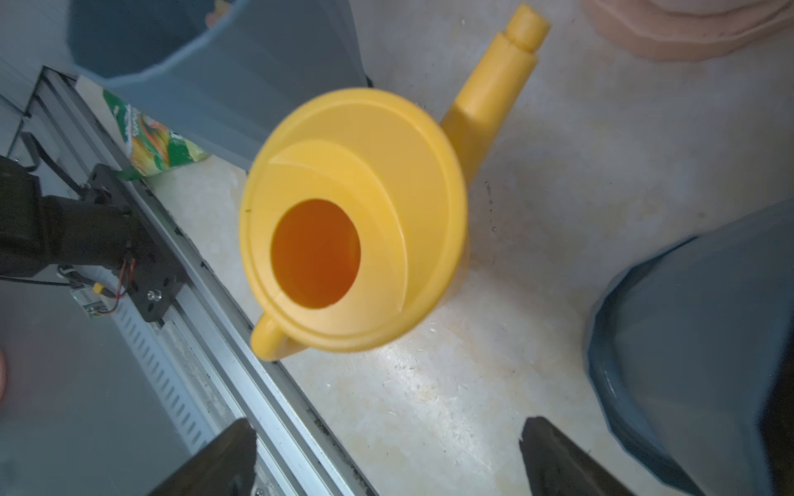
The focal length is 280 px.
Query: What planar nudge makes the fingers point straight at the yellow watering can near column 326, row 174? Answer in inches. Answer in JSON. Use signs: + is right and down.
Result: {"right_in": -1.0, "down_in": -2.7}
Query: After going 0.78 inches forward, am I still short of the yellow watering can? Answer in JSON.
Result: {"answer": true}
